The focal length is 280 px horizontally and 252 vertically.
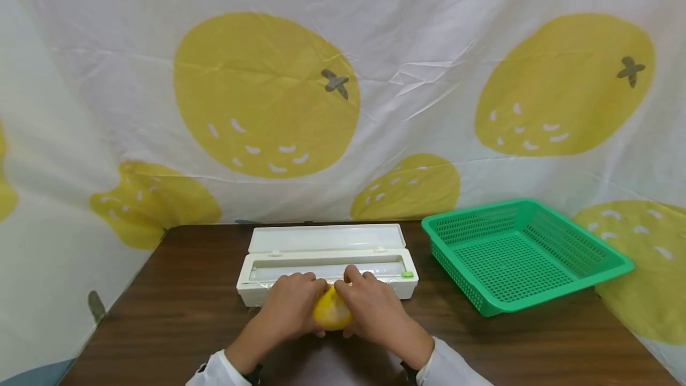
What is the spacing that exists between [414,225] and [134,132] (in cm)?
70.3

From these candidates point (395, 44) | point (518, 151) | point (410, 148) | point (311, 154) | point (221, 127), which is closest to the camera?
point (395, 44)

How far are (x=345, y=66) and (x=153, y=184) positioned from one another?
1.625 feet

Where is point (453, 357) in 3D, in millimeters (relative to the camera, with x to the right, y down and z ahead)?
(139, 236, 361)

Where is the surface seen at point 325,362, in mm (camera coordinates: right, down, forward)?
(-40, 333, 493)

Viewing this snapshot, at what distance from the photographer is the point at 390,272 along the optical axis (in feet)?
1.82

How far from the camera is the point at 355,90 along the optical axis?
0.48 meters

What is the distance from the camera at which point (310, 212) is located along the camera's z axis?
708 millimetres

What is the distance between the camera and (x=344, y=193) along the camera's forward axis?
0.67 m

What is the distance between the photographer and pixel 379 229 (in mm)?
624

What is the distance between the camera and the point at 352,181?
2.107 feet

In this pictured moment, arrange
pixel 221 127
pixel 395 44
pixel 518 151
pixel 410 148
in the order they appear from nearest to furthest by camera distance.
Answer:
pixel 395 44, pixel 221 127, pixel 410 148, pixel 518 151

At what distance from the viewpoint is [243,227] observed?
768 millimetres

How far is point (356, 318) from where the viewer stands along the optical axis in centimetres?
41.0

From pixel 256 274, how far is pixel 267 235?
9.5 cm

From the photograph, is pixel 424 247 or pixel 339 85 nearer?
pixel 339 85

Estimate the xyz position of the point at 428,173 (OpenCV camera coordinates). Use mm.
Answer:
(206, -57, 705)

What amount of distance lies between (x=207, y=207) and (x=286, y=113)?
35.8cm

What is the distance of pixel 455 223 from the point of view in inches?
26.66

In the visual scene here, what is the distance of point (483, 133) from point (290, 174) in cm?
46.6

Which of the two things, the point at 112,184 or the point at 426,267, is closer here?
the point at 112,184

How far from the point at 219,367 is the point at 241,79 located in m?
0.46
